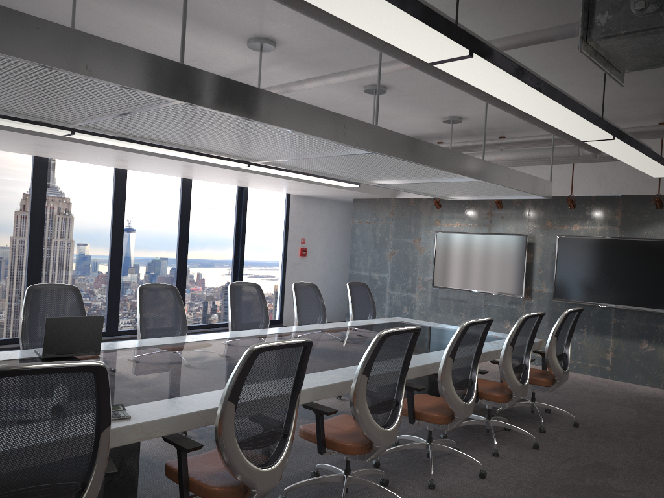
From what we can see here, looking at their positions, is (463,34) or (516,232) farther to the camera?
(516,232)

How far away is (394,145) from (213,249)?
6.20 m

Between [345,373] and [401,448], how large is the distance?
0.85 m

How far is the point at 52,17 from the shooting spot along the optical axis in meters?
4.75

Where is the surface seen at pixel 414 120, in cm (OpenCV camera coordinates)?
(111, -172, 770)

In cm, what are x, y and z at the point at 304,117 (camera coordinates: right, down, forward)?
(-17, -82, 360)

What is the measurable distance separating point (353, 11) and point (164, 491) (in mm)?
3050

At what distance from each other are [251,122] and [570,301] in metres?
6.29

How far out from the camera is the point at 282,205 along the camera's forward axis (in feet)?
36.0

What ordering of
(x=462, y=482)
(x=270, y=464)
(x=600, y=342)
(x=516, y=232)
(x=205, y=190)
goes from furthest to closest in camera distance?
(x=205, y=190)
(x=516, y=232)
(x=600, y=342)
(x=462, y=482)
(x=270, y=464)

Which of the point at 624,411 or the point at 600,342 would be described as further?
the point at 600,342

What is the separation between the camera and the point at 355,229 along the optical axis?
1107 centimetres

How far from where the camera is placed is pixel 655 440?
5275 millimetres

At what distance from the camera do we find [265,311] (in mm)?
6118

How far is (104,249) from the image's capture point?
27.8 ft

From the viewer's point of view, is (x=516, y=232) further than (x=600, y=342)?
Yes

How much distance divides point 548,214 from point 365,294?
3.25m

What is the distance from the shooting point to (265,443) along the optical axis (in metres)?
2.73

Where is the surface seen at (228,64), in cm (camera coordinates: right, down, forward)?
(-103, -184, 574)

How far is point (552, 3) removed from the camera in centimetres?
394

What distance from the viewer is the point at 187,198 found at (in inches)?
373

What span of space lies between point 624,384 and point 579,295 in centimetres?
130

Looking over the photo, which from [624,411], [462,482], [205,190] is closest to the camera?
[462,482]
